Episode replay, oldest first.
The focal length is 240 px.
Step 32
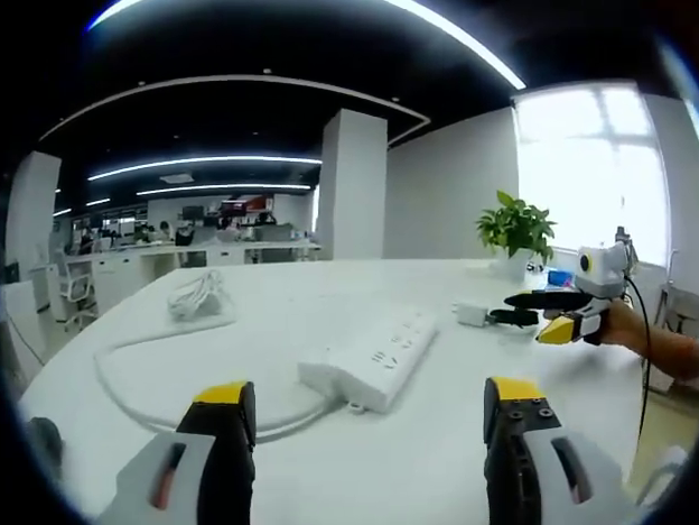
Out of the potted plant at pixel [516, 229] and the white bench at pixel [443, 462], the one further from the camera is the potted plant.
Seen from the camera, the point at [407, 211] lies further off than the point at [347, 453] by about 3.56 m.
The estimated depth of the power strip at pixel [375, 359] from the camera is 0.20 m.
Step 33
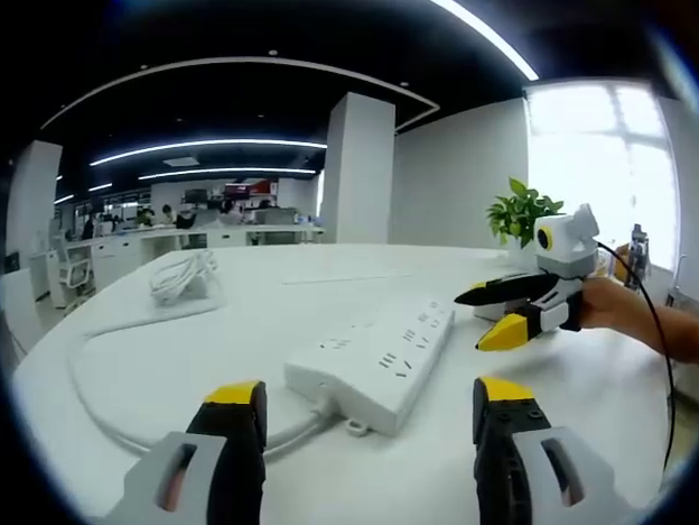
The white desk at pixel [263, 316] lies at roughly 0.29 m from the camera.
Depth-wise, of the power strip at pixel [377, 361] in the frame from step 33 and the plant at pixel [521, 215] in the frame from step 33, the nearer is the power strip.
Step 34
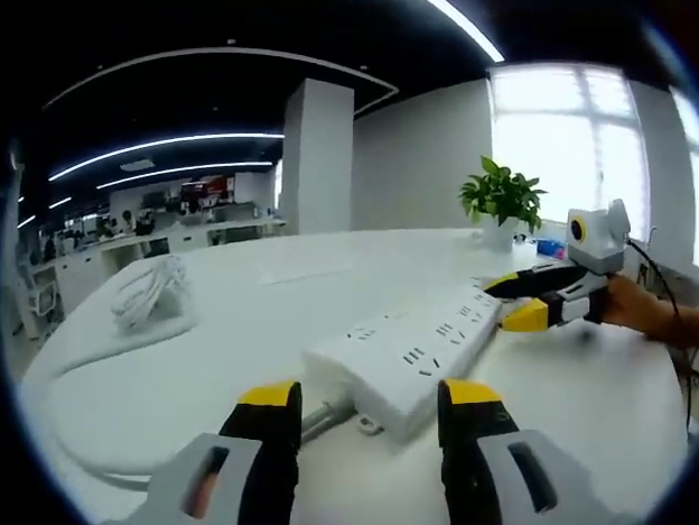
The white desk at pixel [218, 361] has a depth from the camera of 0.17 m.
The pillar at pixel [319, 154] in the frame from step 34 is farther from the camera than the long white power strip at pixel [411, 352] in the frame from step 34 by 2.53 m.
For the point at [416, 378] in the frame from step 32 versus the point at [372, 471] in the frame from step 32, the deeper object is the point at [416, 378] in the frame from step 32.
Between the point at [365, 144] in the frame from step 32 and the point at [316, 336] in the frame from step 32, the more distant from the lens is the point at [365, 144] in the frame from step 32.
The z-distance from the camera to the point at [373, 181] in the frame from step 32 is 3.01 m.
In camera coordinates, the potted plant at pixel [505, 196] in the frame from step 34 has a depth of 0.74 m.
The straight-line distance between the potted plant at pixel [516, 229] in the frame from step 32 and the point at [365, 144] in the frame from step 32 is 2.62 m.
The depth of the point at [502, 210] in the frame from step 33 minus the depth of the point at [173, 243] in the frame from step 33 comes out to -1.46 m.
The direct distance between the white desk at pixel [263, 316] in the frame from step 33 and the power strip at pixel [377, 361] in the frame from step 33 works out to 0.19 m.
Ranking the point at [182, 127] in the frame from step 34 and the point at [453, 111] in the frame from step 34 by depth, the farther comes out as the point at [182, 127] in the frame from step 34.
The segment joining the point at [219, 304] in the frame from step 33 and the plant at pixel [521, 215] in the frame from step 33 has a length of 0.97 m.
